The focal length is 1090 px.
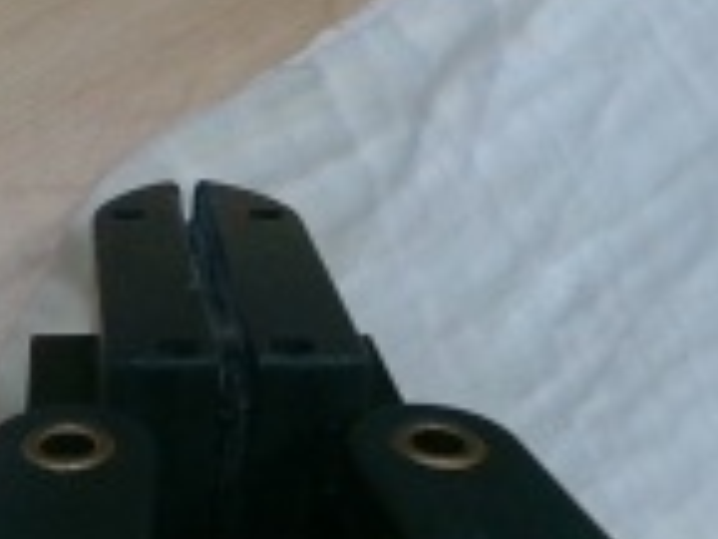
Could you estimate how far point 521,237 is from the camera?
190 mm

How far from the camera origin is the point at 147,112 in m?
0.187

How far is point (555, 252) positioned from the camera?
19.2cm

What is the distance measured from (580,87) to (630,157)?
0.015 meters

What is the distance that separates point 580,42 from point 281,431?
0.143 m

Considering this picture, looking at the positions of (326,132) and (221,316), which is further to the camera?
(326,132)

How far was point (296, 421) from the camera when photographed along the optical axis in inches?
3.38

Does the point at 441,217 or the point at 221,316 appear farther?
the point at 441,217

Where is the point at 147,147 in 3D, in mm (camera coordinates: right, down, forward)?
(-35, -20, 176)

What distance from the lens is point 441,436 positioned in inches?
3.21

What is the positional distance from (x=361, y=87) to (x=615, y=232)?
5.1 centimetres

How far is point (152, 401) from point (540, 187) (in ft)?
0.403

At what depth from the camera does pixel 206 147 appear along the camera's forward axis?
0.552 ft

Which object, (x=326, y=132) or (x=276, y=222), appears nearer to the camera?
(x=276, y=222)

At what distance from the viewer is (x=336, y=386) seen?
87 mm

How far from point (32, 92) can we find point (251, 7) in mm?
47

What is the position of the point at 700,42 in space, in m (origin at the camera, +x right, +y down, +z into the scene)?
(0.062, -0.043, 0.224)

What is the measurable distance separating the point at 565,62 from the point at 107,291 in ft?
0.436

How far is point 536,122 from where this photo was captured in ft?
0.653

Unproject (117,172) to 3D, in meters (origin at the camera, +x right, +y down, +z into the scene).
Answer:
(-0.039, -0.016, 0.171)

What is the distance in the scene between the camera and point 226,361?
0.295ft
